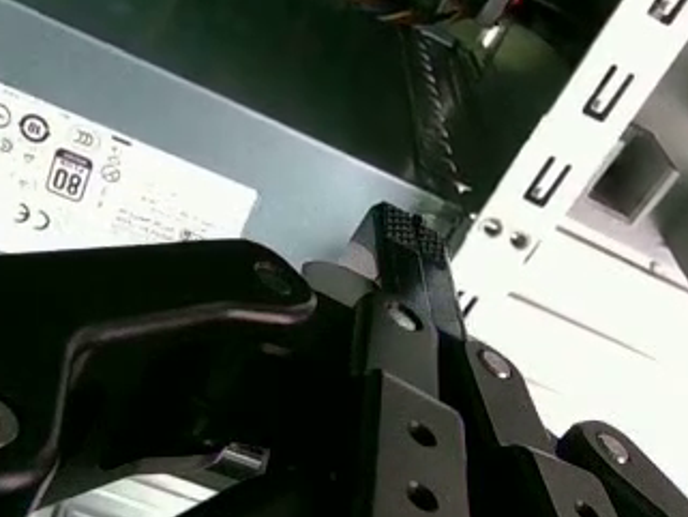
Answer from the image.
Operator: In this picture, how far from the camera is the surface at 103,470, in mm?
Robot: 97 millimetres.
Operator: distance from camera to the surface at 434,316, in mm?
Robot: 133 millimetres.
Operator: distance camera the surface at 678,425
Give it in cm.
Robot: 44.8 centimetres.
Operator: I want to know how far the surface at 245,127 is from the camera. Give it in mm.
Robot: 195 millimetres.
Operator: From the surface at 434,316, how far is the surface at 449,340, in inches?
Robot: 0.2 inches.
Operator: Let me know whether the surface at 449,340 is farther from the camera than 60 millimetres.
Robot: Yes.
